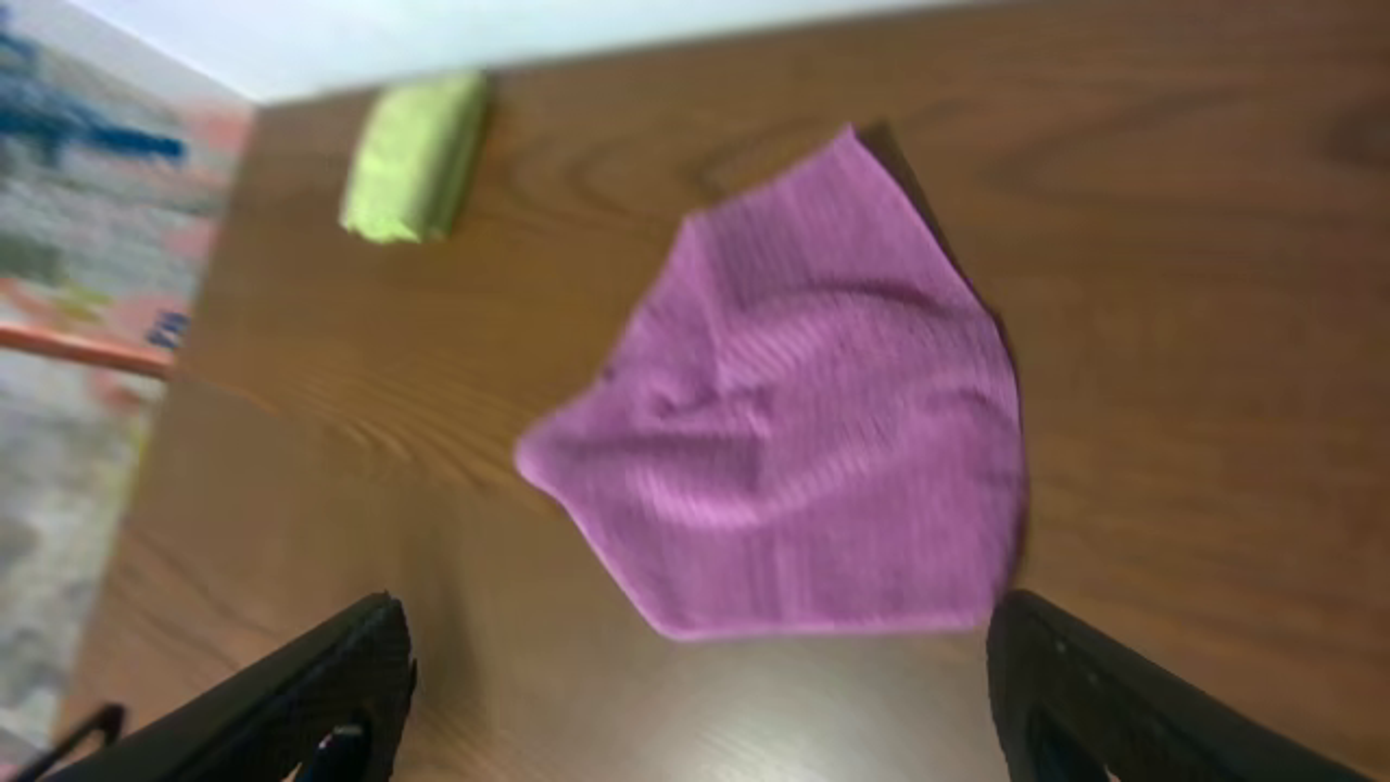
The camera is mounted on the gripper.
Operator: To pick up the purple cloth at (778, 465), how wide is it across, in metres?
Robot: I'd estimate 0.260 metres.
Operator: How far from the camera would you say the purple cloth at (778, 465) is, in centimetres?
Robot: Depth: 39.9 centimetres.
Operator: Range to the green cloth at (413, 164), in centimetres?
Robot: It's roughly 59.2 centimetres from the lens.
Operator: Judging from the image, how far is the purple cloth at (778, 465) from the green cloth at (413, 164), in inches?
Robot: 16.3 inches
